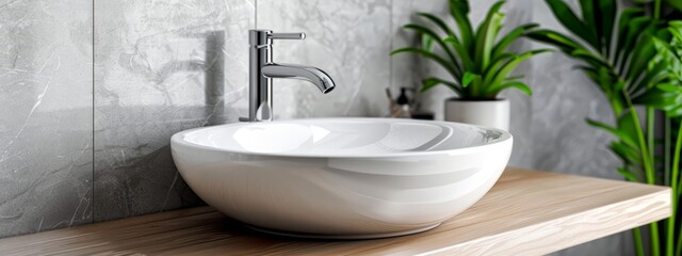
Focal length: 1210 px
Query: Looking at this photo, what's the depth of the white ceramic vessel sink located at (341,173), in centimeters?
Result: 140.0cm
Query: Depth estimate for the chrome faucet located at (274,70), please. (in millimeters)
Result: 1685mm
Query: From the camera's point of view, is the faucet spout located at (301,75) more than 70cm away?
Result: yes
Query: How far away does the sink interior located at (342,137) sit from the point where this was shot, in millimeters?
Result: 1755mm
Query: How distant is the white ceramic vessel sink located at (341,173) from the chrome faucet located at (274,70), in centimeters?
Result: 32.8cm
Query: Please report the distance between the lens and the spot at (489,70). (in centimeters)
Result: 198.1cm
